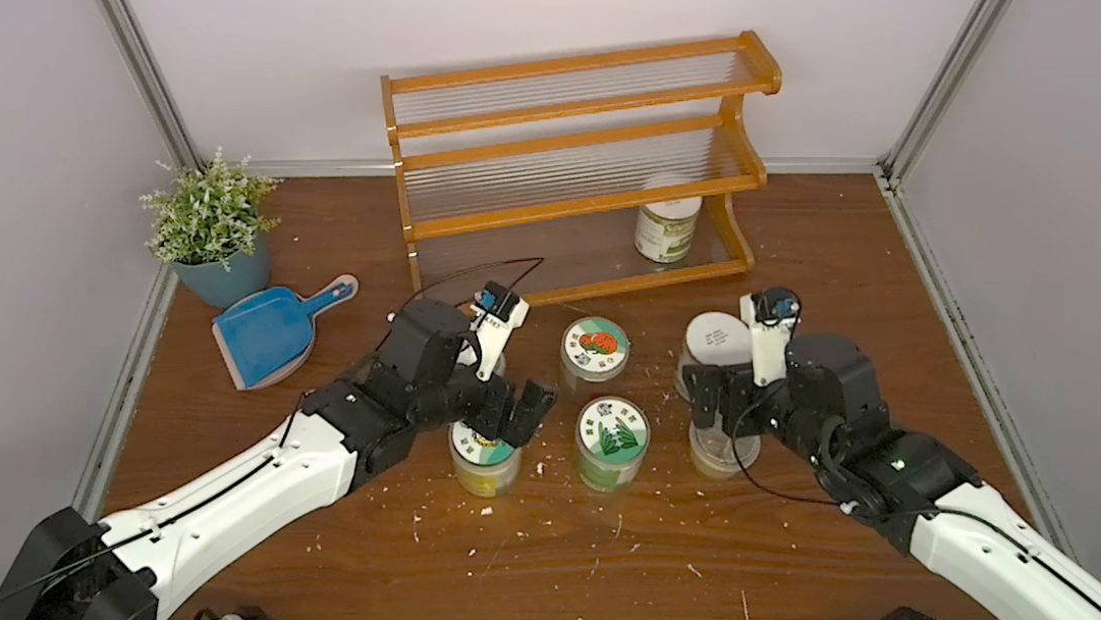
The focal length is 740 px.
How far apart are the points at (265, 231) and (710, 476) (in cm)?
65.3
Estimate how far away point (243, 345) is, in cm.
102.0
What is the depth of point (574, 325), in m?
0.937
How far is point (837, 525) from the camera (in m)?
0.864
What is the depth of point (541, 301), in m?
1.034
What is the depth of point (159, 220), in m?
0.972
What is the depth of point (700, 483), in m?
0.898
